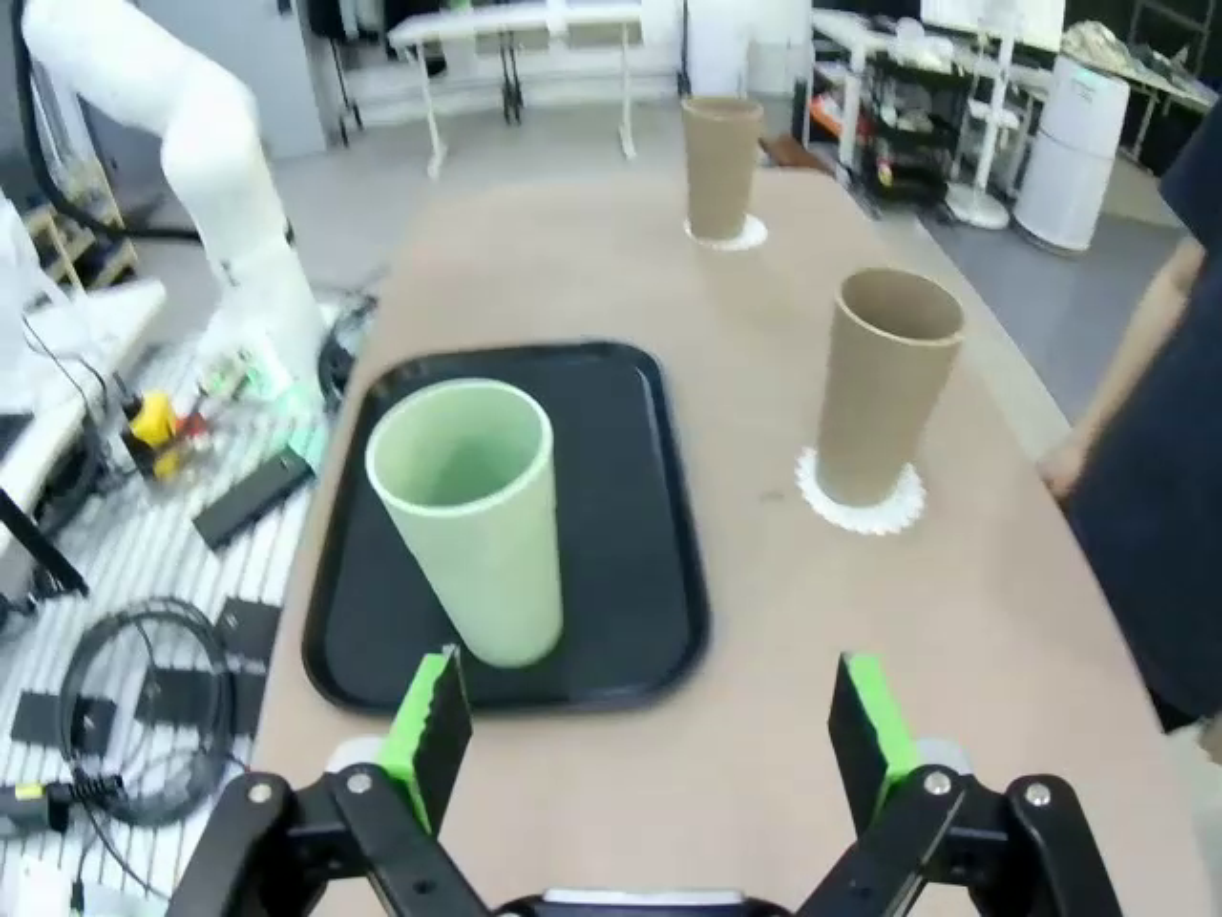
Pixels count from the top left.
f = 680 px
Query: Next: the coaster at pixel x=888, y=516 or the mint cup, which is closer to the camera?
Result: the mint cup
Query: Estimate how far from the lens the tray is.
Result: 16.3 inches
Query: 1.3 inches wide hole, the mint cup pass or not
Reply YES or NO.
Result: NO
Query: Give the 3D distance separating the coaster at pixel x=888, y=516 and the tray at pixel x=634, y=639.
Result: 8.3 inches
